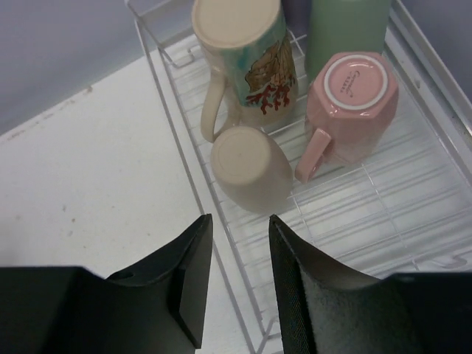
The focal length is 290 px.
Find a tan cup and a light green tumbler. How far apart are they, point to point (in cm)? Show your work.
Tan cup: at (251, 166), depth ≈ 24.0 cm
Light green tumbler: at (347, 26), depth ≈ 24.5 cm
Difference in the image plane ≈ 14.6 cm
Depth difference = 24.5 − 24.0 = 0.5 cm
Straight-line distance = √(difference in the image plane² + depth difference²) = √(14.6² + 0.5²) = 14.6 cm
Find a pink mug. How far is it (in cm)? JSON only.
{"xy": [354, 96], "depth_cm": 22.5}
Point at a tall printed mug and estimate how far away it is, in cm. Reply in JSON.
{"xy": [240, 44], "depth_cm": 22.4}
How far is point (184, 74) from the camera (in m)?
0.446
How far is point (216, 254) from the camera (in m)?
0.382
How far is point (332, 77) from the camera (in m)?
0.231
